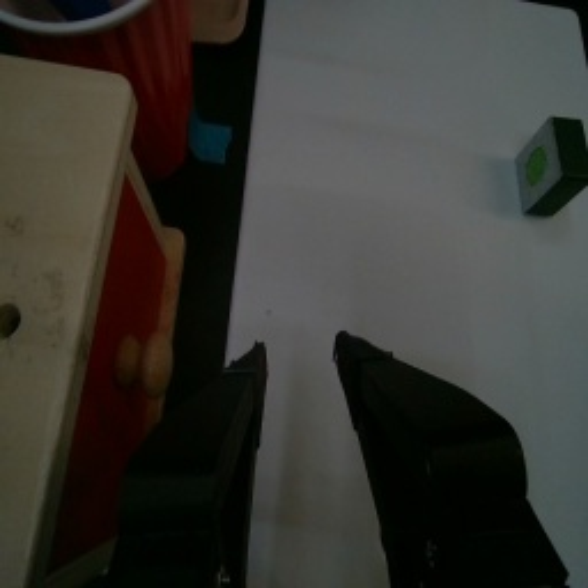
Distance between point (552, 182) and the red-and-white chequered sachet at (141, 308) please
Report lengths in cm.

not found

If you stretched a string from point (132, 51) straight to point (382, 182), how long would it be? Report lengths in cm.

roughly 17.5 cm

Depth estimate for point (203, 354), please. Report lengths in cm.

roughly 22.2 cm

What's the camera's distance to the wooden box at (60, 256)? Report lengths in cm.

roughly 11.2 cm

